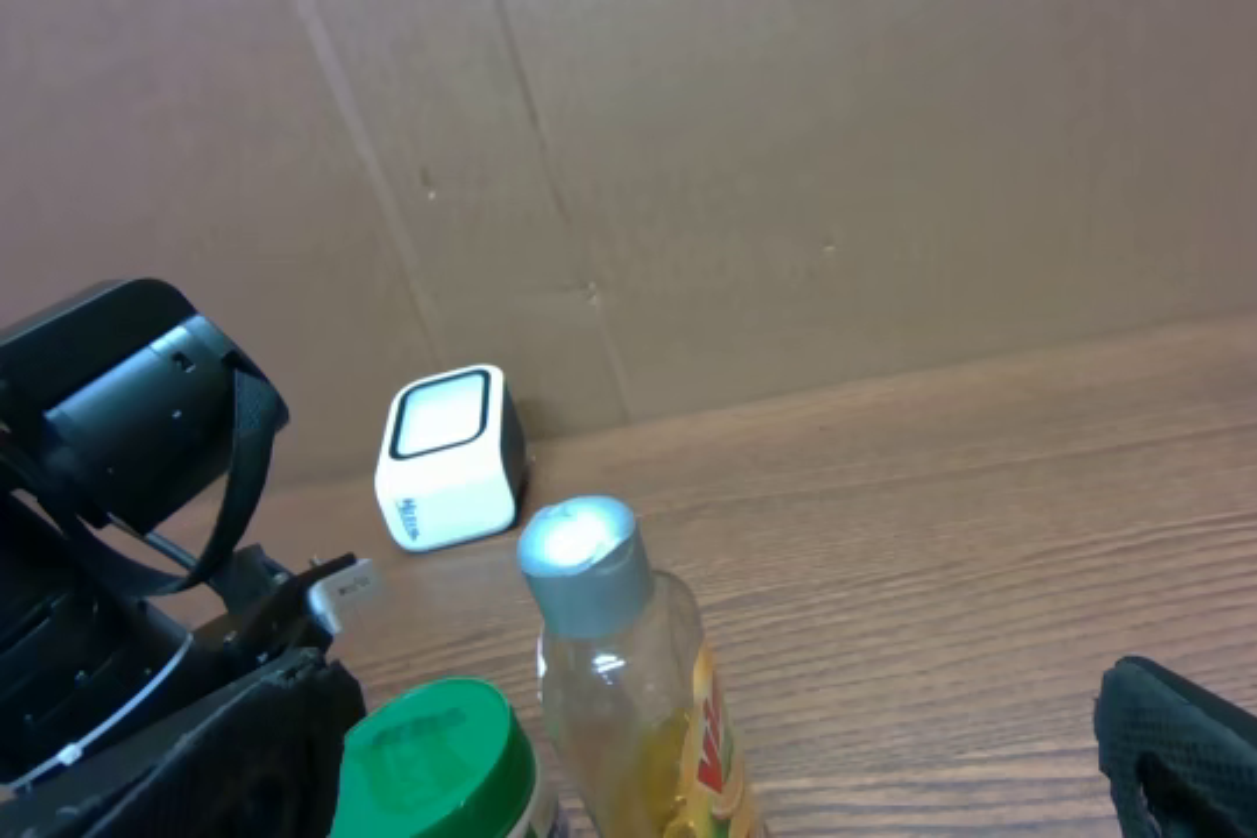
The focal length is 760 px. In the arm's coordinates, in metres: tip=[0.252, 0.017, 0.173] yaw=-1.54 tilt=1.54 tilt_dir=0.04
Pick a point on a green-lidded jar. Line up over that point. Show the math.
Green-lidded jar: at (443, 771)
Spot straight below the gripper: below the picture
Offset right in the picture ≈ -0.119 m
Offset up in the picture ≈ 0.092 m
Picture right, in the arm's axes = (cos(yaw), sin(yaw)) = (cos(-1.54), sin(-1.54)) = (0.031, -1.000)
Picture up, in the arm's axes = (-sin(yaw), cos(yaw)) = (1.000, 0.031)
Move = offset right × picture right + offset up × picture up = -0.119 × (0.031, -1.000) + 0.092 × (1.000, 0.031) = (0.088, 0.122) m
Target = tip + move = (0.252, 0.017) + (0.088, 0.122) = (0.340, 0.139) m
Length of the move = √(0.088² + 0.122²) = 0.150 m
Already lined up (within 0.02 m)? 0.150 ≥ 0.02, so no
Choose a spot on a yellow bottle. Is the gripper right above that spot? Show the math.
Yellow bottle: at (634, 697)
Spot straight below the gripper: below the picture
Offset right in the picture ≈ -0.044 m
Offset up in the picture ≈ 0.072 m
Picture right, in the arm's axes = (cos(yaw), sin(yaw)) = (cos(-1.54), sin(-1.54)) = (0.031, -1.000)
Picture up, in the arm's axes = (-sin(yaw), cos(yaw)) = (1.000, 0.031)
Move = offset right × picture right + offset up × picture up = -0.044 × (0.031, -1.000) + 0.072 × (1.000, 0.031) = (0.071, 0.046) m
Target = tip + move = (0.252, 0.017) + (0.071, 0.046) = (0.323, 0.063) m
Length of the move = √(0.071² + 0.046²) = 0.085 m
Lined up (within 0.02 m)? 0.085 ≥ 0.02, so no
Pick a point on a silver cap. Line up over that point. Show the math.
Silver cap: at (583, 555)
Spot straight below the gripper: below the picture
Offset right in the picture ≈ -0.046 m
Offset up in the picture ≈ 0.079 m
Picture right, in the arm's axes = (cos(yaw), sin(yaw)) = (cos(-1.54), sin(-1.54)) = (0.031, -1.000)
Picture up, in the arm's axes = (-sin(yaw), cos(yaw)) = (1.000, 0.031)
Move = offset right × picture right + offset up × picture up = -0.046 × (0.031, -1.000) + 0.079 × (1.000, 0.031) = (0.078, 0.048) m
Target = tip + move = (0.252, 0.017) + (0.078, 0.048) = (0.330, 0.065) m
Length of the move = √(0.078² + 0.048²) = 0.092 m
Already lined up (within 0.02 m)? 0.092 ≥ 0.02, so no
